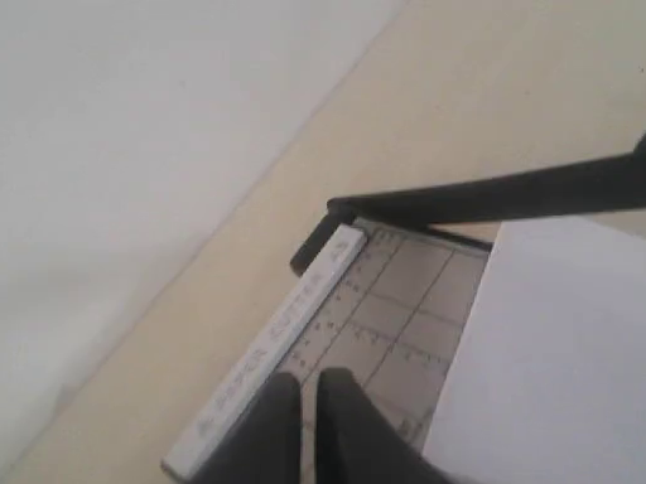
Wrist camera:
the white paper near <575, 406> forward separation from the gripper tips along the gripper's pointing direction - 4.6 inches.
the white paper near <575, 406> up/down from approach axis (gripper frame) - 2.6 inches down.
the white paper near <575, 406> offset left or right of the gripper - 4.2 inches to the right.
